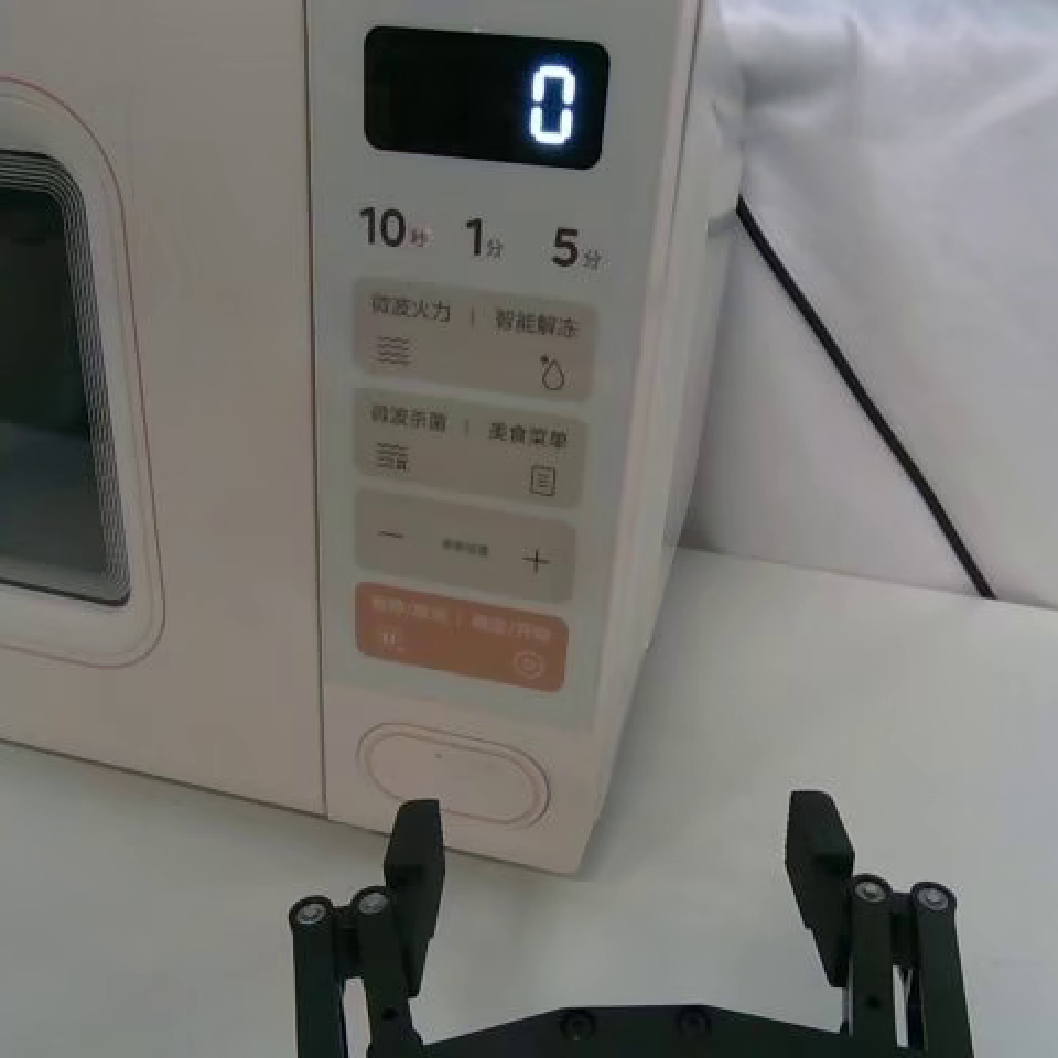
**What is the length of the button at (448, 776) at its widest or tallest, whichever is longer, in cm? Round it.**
6

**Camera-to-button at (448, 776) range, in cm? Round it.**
25

